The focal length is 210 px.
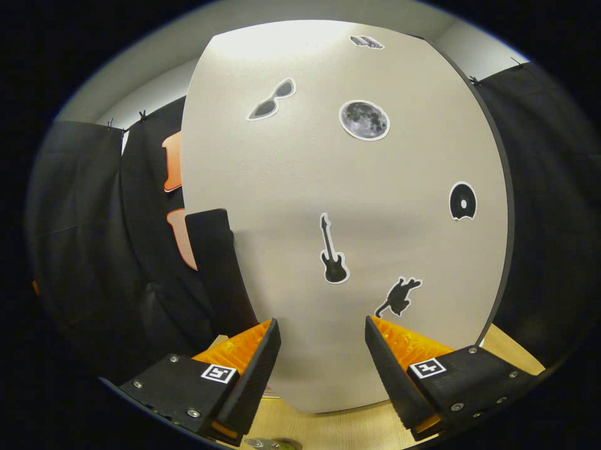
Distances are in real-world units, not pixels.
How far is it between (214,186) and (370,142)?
12.5 cm

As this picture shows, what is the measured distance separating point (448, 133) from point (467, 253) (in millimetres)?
138

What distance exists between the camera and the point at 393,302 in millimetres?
147

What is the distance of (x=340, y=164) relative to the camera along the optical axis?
0.452ft

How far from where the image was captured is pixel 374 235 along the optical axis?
142 millimetres

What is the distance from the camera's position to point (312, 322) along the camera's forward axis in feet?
0.48

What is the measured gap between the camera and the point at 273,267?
144 mm

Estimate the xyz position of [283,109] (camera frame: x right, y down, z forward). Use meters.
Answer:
(-0.015, -0.105, 0.134)

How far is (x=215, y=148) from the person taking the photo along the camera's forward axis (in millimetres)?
138

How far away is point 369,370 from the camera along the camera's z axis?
155 mm

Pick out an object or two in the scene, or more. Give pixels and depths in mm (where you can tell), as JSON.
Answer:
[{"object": "bottle", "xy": [271, 444]}, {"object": "pale cabinet door", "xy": [347, 207], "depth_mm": 140}, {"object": "black handle", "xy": [218, 269]}, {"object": "wooden table", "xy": [340, 428]}]

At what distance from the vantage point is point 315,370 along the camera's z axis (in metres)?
0.15

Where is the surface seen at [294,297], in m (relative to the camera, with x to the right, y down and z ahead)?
(-0.005, 0.063, 0.146)

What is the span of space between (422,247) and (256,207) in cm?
13.7

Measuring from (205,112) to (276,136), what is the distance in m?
0.08
